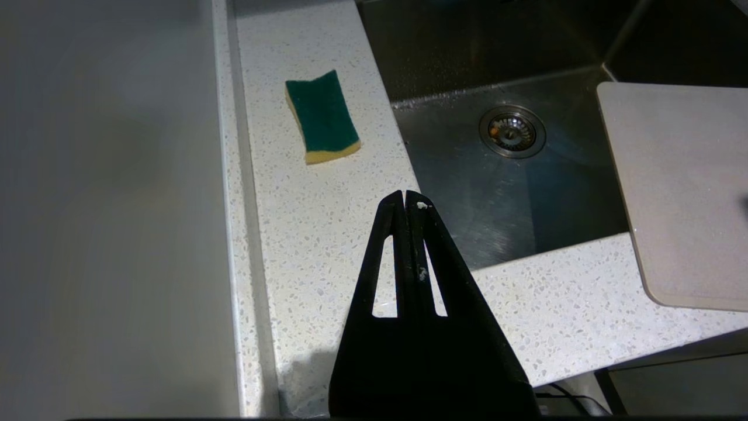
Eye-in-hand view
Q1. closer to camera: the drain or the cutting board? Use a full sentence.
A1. Of the drain and the cutting board, the camera is closer to the cutting board.

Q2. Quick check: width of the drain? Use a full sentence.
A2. Edge to edge, the drain spans 11.7 centimetres.

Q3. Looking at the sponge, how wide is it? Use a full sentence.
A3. The physical width of the sponge comes out to 5.1 centimetres.

